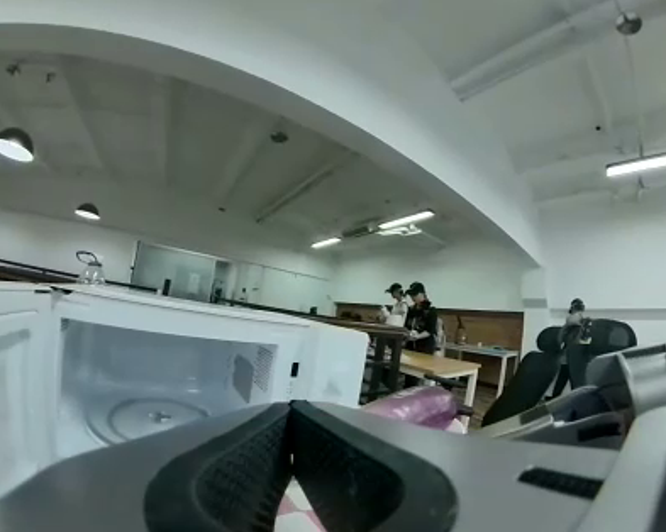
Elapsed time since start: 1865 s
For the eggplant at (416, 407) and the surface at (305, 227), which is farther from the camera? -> surface at (305, 227)
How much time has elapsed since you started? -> 1865 s have elapsed since the start.
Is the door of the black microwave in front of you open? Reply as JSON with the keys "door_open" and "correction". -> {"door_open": true, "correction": "The microwave is white, not black."}
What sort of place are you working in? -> It is a large indoor room with white walls, a high white ceiling, hanging lights and work tables.
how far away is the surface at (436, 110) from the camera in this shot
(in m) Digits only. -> 2.18
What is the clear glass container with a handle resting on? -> It is on top of the white microwave.
